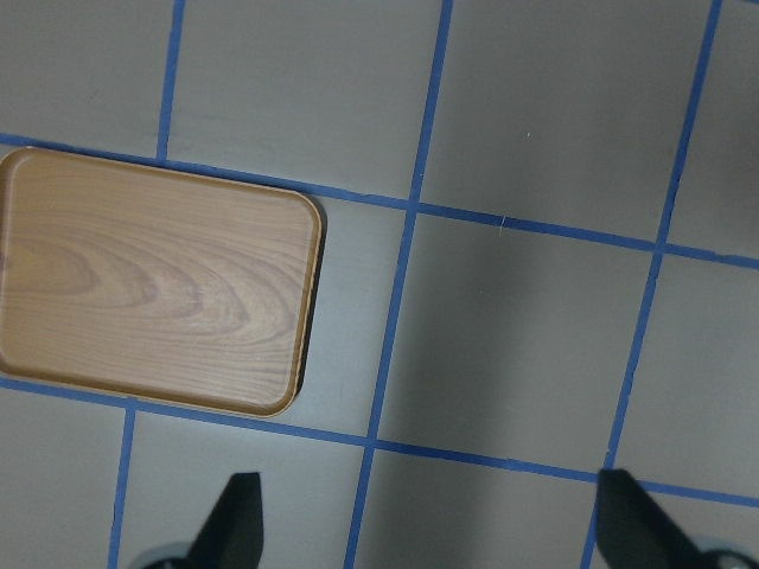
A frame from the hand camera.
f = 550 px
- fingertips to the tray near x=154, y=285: 44 cm
